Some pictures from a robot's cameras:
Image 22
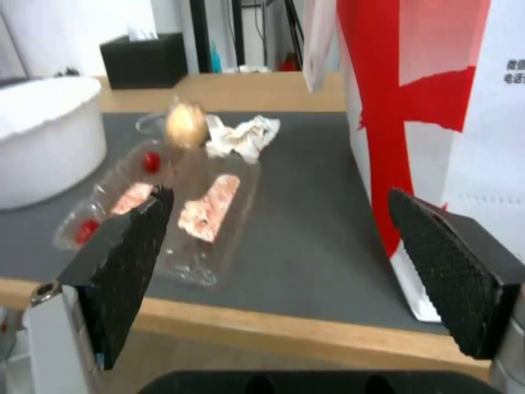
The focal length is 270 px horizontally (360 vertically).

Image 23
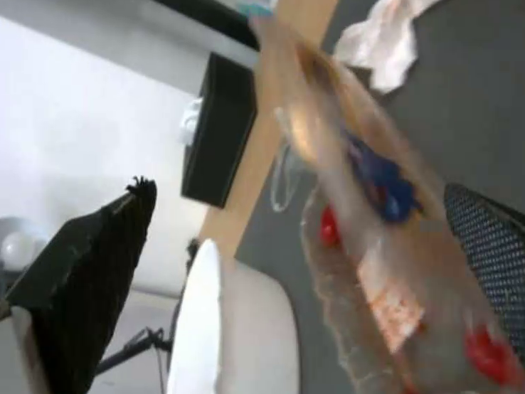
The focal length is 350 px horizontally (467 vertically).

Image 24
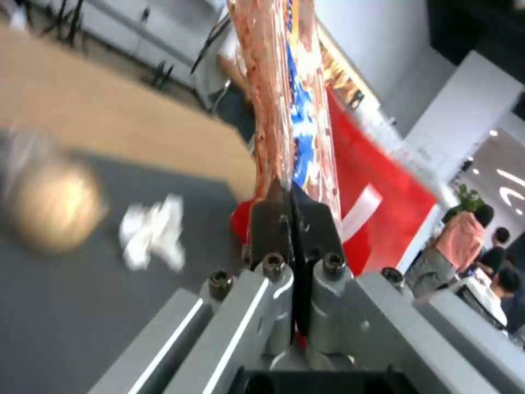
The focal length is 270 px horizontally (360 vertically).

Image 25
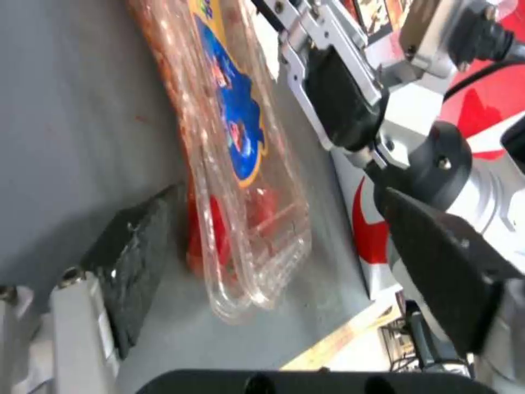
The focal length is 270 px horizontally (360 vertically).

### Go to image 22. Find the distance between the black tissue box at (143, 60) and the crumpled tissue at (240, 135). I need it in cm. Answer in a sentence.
The black tissue box at (143, 60) and the crumpled tissue at (240, 135) are 46.7 centimeters apart.

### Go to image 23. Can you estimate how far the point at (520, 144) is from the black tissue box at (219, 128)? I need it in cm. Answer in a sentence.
distance from the black tissue box at (219, 128) to the point at (520, 144) is roughly 55.1 centimeters

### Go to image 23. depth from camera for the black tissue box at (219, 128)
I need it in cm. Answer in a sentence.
By my estimate, the black tissue box at (219, 128) is 67.5 centimeters from the camera.

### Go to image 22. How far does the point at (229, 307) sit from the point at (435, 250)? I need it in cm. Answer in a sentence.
The point at (229, 307) lies at a distance from the point at (435, 250) of about 20.6 centimeters.

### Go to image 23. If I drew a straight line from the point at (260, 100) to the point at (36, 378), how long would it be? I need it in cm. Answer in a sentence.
The estimated distance from the point at (36, 378) to the point at (260, 100) is 60.8 centimeters.

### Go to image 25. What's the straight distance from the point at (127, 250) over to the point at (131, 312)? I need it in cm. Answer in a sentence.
The straight-line distance between the point at (127, 250) and the point at (131, 312) is 1.5 centimeters.

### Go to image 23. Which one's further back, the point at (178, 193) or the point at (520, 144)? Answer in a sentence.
For the point at (178, 193) versus the point at (520, 144), the deeper object is the point at (178, 193).

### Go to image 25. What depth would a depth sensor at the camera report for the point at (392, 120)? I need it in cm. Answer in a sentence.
Relative to the camera, the point at (392, 120) sits at a depth of 15.8 centimeters.

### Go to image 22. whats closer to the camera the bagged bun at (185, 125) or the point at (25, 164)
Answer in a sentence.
Depth-wise, of the bagged bun at (185, 125) and the point at (25, 164), the nearer is the point at (25, 164).

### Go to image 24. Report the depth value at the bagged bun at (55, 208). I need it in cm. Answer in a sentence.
Along the camera's viewing axis, the bagged bun at (55, 208) is 26.7 centimeters out.

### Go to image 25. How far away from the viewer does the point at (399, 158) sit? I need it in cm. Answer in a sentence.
Seen from the camera, the point at (399, 158) lies at a depth of 16.7 centimeters.

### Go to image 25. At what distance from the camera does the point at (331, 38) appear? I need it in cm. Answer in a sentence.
From where the picture was taken, the point at (331, 38) is about 15.0 centimeters away.

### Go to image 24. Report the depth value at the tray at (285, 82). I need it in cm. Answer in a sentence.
The tray at (285, 82) lies at roughly 13.7 centimeters from the camera.

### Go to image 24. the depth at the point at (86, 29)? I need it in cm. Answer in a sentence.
By my estimate, the point at (86, 29) is 246.8 centimeters from the camera.

